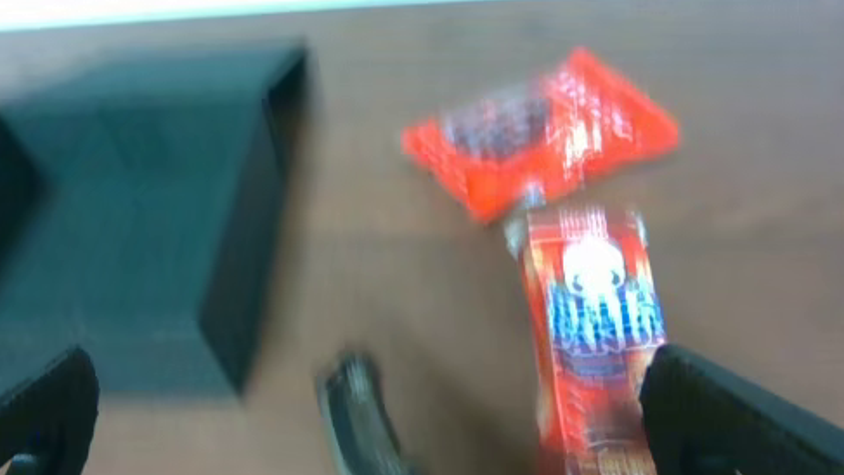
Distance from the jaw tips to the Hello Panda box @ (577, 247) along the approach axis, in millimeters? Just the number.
178
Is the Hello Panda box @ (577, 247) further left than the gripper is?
Nope.
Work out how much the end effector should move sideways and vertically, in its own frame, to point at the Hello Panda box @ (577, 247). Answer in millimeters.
107 to the right and 77 down
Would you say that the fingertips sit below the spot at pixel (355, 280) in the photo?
Yep.
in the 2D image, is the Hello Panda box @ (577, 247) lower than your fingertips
Nope.
